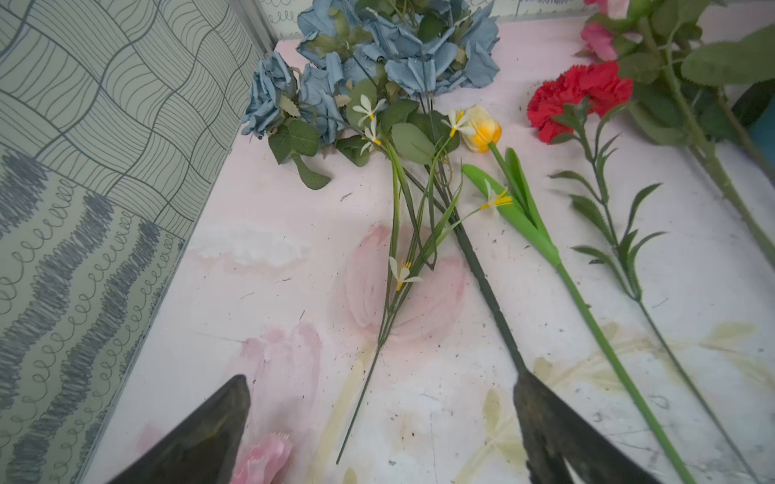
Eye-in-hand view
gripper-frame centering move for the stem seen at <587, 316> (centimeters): right: 15.3, down: 5.4
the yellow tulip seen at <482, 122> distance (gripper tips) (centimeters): 23.7
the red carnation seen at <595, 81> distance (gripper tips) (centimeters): 27.6
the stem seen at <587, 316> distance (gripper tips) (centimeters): 18.7
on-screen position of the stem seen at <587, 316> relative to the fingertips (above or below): above
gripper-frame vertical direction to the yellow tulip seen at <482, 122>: up
